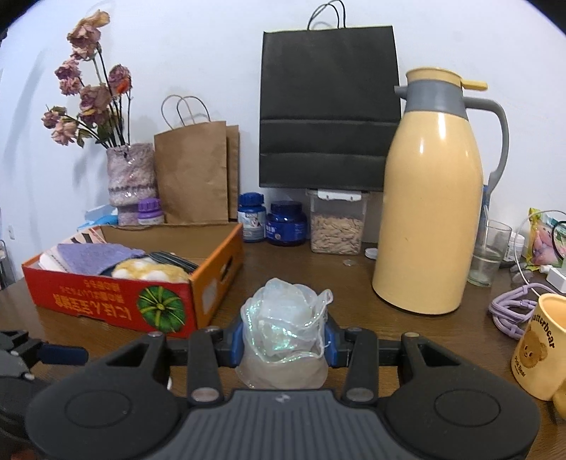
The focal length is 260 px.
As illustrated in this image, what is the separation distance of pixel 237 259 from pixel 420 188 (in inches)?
10.93

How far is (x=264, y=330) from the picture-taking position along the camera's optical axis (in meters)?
0.109

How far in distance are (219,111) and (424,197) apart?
1.617 feet

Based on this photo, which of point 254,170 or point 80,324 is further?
point 254,170

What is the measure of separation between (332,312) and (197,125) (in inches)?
18.00

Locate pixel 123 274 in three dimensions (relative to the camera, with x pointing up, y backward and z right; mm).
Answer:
(-20, -246, -174)

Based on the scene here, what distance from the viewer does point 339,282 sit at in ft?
1.274

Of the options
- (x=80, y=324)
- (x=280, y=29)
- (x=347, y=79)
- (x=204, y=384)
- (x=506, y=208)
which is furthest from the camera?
(x=506, y=208)

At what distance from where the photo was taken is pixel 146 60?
19.67 inches

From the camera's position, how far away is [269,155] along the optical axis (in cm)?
44.4

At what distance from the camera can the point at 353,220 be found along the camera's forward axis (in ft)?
1.537

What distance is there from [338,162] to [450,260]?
250mm

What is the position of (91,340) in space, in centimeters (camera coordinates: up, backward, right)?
(-9.8, -23.1, -22.2)

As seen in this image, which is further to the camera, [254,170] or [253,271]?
[254,170]

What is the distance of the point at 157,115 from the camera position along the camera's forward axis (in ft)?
1.824

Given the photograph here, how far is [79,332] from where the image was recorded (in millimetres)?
240

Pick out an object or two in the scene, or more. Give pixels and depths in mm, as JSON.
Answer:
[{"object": "plain white wall", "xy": [212, 53], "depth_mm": 478}, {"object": "dark wooden table", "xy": [354, 283], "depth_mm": 385}, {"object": "brown paper bag", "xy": [193, 173], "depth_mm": 520}, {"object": "black paper bag", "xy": [327, 106], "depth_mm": 399}]

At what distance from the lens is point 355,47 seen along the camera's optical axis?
34.3 cm
